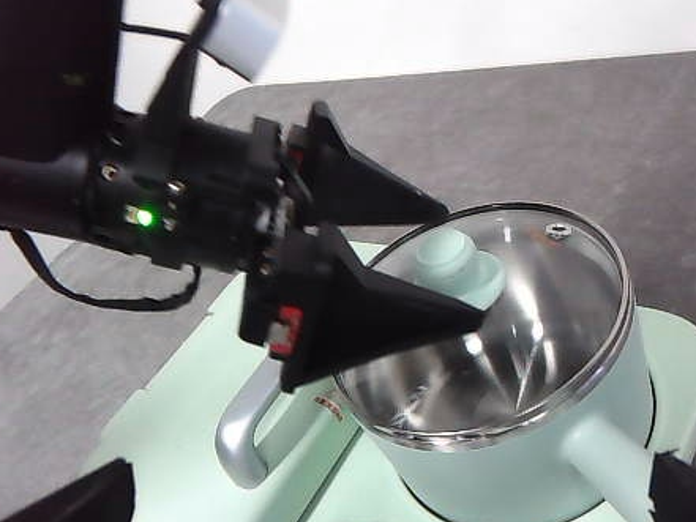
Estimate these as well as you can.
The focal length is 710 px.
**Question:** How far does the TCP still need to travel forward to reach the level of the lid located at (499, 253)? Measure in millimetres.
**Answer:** 256 millimetres

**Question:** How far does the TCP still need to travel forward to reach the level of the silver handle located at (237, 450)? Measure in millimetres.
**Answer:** 237 millimetres

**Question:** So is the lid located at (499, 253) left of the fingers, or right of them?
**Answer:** right

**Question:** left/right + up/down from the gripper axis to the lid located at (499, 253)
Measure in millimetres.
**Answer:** right: 56 millimetres, down: 35 millimetres

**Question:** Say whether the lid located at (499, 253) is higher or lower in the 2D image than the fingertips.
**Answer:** higher

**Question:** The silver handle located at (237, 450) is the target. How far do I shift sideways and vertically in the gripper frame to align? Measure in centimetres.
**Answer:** left: 8.6 centimetres, down: 14.4 centimetres

